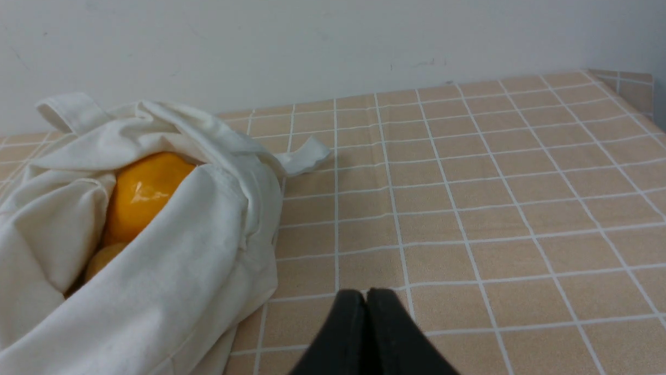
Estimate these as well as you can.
Prompt: I need to know which of the surface at (25,285) and the surface at (93,27) is farther from the camera.
(A) the surface at (93,27)
(B) the surface at (25,285)
Response: A

Prompt: Compute the depth of the surface at (399,285) in camera coordinates.
(A) 0.322 m
(B) 0.631 m
Response: A

Prompt: the depth at the surface at (1,57)?
(A) 0.523 m
(B) 0.276 m
Response: A

Prompt: How far back from the lens is the surface at (325,253)?
(A) 0.667 m
(B) 0.359 m
Response: B

